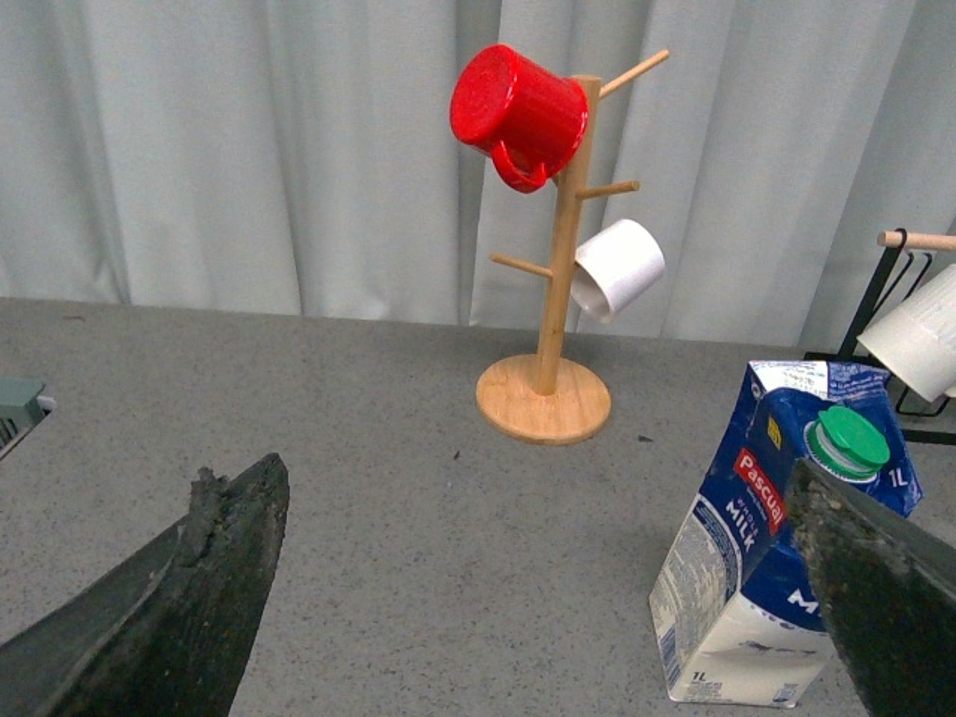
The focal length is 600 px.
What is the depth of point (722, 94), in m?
0.557
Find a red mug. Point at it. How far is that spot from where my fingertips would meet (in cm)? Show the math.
Where the fingertips would meet: pixel (537, 475), depth ≈ 10.2 cm
Red mug: pixel (519, 112), depth ≈ 37.5 cm
Ahead = object depth − fingertip depth = 37.5 − 10.2 = 27.3 cm
Right of the fingertips ≈ 1.6 cm
Down from the fingertips ≈ -17.9 cm
Total distance = √(ahead² + right² + down²) = √(27.3² + 1.6² + (-17.9)²) = 32.7 cm
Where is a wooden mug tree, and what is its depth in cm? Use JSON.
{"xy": [539, 396], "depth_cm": 56.9}
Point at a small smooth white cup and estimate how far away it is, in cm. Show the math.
Location: (622, 260)
Edges: (575, 301), (650, 234)
Size in pixels = √((650 − 575)² + (301 − 234)²) = 101 px
True size ≈ 8.7 cm
Distance = focal length × true size / size in pixels = 600 × 8.7 / 101 = 51.7 cm
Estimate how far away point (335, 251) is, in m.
0.664
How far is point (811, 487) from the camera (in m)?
0.093
